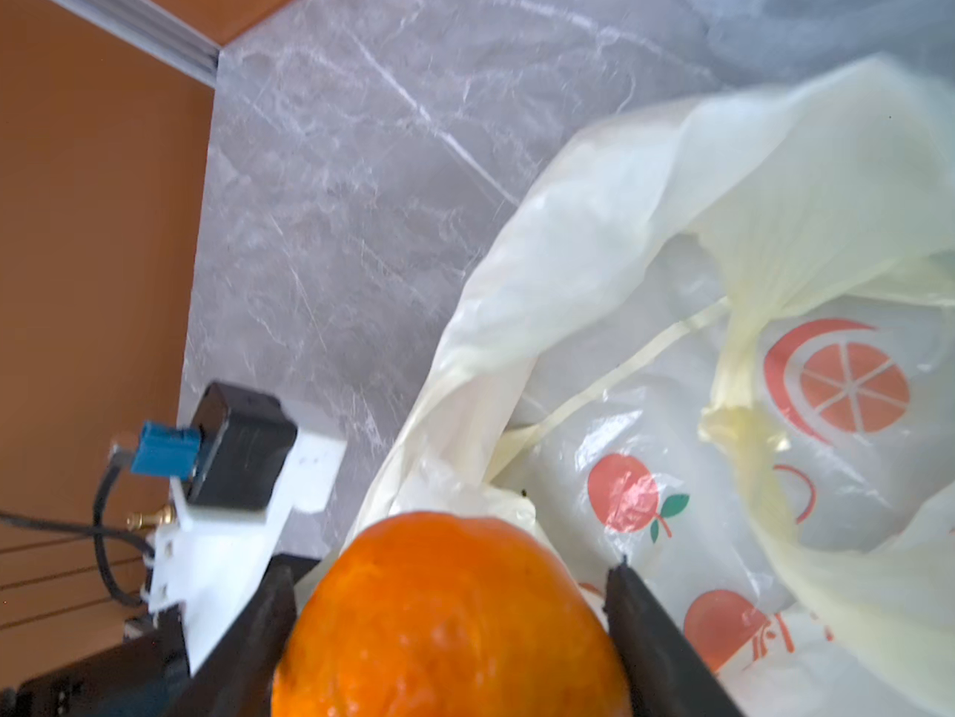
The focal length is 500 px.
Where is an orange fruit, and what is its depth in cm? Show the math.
Position in the image: (452, 647)
Endpoints: (288, 640), (611, 640)
Span in pixels = 611 - 288 = 323 px
True span ≈ 4.8 cm
Depth = focal length * true span / span in pixels = 500 * 4.8 / 323 = 7.4 cm
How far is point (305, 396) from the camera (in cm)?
49.3
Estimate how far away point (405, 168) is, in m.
0.47
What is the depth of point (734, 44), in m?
0.31
